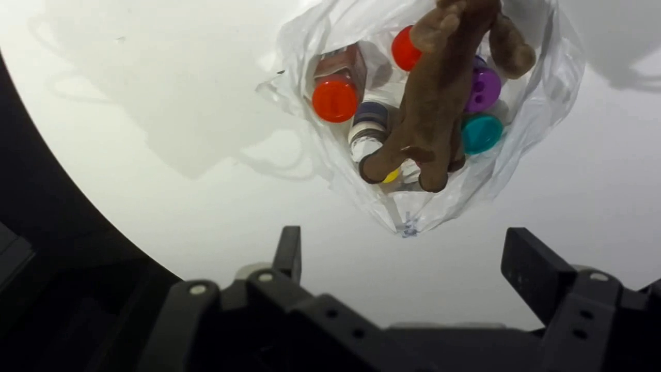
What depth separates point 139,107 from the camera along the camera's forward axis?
20.68 inches

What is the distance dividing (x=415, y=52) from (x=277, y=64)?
17.0 cm

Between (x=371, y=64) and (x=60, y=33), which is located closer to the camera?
(x=371, y=64)

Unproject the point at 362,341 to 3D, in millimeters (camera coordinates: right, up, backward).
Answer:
(7, -33, -83)

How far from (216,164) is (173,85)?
0.420 feet

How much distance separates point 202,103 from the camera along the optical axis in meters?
0.51

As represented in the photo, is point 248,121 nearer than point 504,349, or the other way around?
point 504,349

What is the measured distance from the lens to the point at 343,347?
0.265ft

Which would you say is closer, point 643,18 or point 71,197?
point 643,18

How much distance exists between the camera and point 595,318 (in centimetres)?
9.0

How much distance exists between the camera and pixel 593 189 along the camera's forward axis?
1.718ft

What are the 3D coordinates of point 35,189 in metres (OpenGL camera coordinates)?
(-1.289, -0.006, -1.650)

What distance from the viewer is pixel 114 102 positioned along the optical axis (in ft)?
1.72

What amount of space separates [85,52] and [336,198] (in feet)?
1.27

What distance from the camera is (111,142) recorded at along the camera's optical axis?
572 millimetres

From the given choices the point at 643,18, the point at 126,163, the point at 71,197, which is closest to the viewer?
the point at 643,18

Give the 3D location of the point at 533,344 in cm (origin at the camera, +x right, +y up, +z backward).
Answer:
(4.8, -3.7, -9.0)

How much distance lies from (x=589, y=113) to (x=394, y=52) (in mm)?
253

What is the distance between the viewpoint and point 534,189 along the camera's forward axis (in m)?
0.54

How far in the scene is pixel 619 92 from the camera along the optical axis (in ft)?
1.42

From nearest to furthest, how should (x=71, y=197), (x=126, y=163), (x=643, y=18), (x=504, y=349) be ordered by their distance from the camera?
(x=504, y=349)
(x=643, y=18)
(x=126, y=163)
(x=71, y=197)

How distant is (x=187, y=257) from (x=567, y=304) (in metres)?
0.73

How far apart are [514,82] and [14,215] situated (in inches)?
85.83
